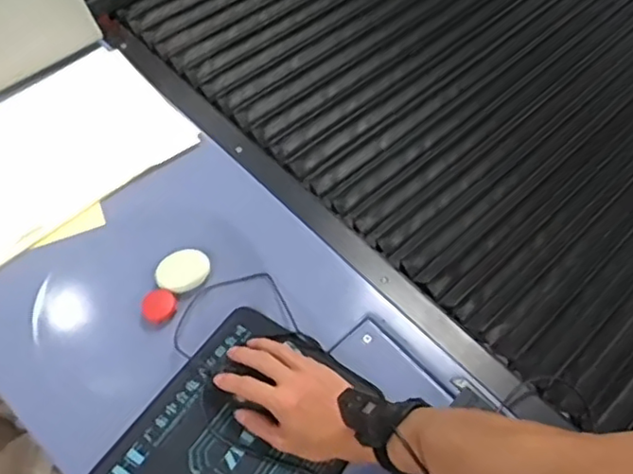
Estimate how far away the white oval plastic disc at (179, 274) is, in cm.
74.2
